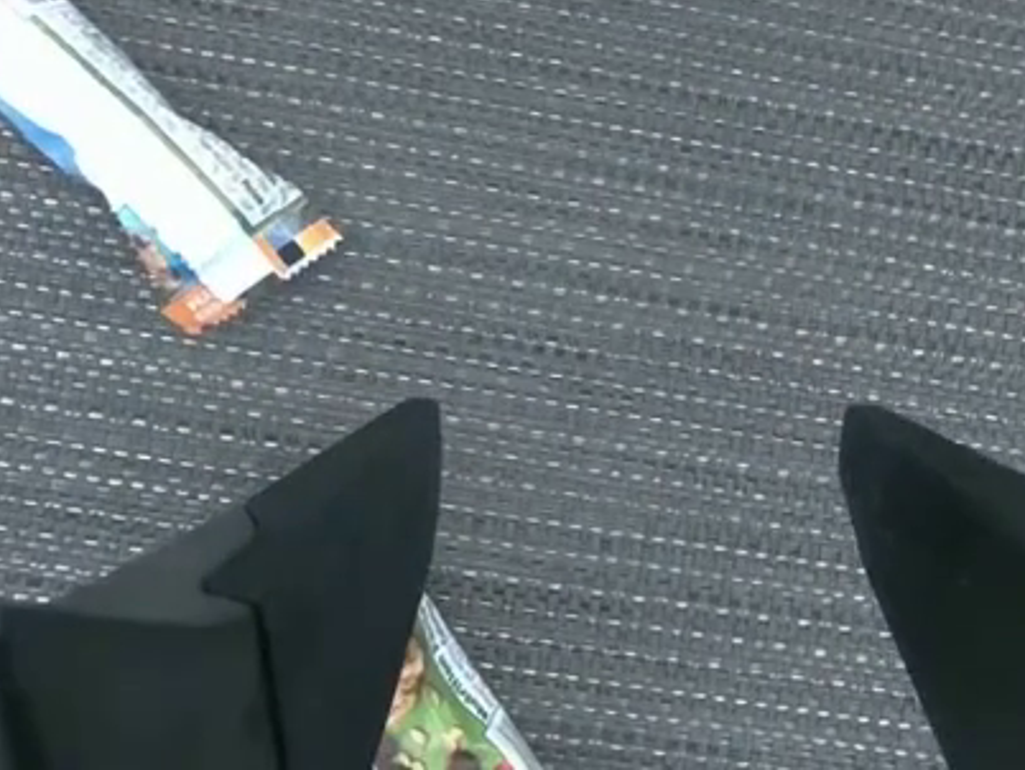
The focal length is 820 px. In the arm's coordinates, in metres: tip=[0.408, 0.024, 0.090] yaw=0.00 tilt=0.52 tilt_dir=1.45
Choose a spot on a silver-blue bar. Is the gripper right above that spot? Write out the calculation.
Silver-blue bar: at (98, 95)
Spot straight below the gripper: (585, 443)
Error right in the image ≈ -0.109 m
Error up in the image ≈ 0.076 m
Image right, in the arm's axes = (cos(yaw), sin(yaw)) = (cos(0.00), sin(0.00)) = (1.000, 0.000)
Image up, in the arm's axes = (-sin(yaw), cos(yaw)) = (0.000, 1.000)
Move = error right × image right + error up × image up = -0.109 × (1.000, 0.000) + 0.076 × (0.000, 1.000) = (-0.109, 0.076) m
Target = tip + move = (0.408, 0.024) + (-0.109, 0.076) = (0.299, 0.100) m
Length of the move = √((-0.109)² + 0.076²) = 0.133 m
Lined up (within 0.02 m)? 0.133 ≥ 0.02, so no
